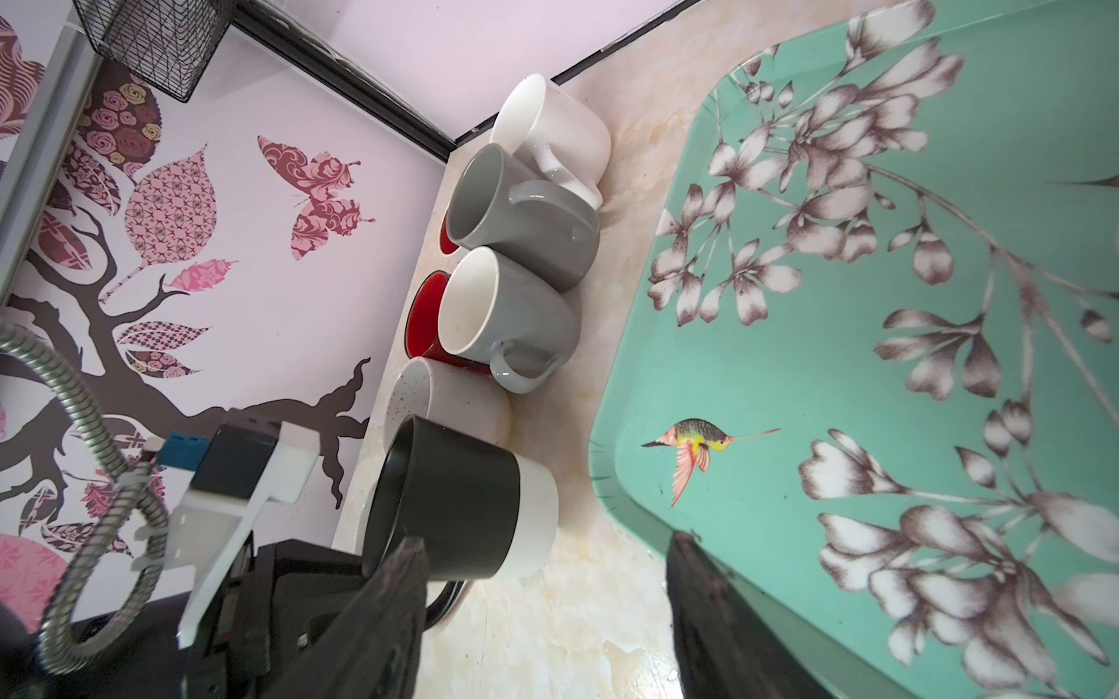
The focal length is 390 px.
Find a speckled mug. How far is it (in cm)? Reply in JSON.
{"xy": [460, 399], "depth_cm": 33.5}
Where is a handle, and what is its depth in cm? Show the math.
Pixel: (553, 168)
Edge pixels: (534, 147), (599, 207)
Size in the image = sqrt((599 - 534)^2 + (207 - 147)^2) = 88 px
Physical size: about 7.1 cm
Depth = focal length * physical size / size in the image = 390 * 7.1 / 88 = 31.5 cm
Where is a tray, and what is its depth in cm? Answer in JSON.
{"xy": [876, 304], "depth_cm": 19.4}
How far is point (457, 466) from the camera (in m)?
0.227
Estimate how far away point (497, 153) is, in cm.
31.0
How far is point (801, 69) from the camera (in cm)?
25.5
